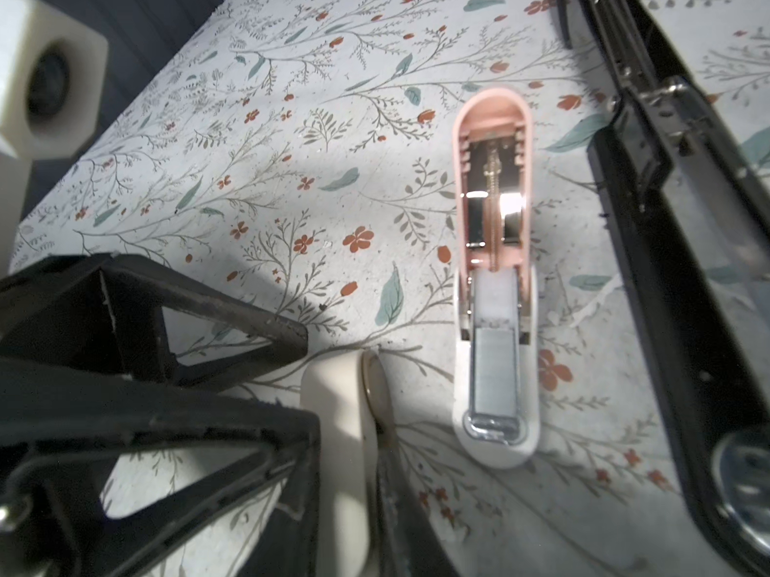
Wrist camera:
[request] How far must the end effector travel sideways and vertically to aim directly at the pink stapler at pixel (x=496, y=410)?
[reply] right: 48 millimeters; up: 6 millimeters
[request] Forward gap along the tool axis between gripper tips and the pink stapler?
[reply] 14 millimeters
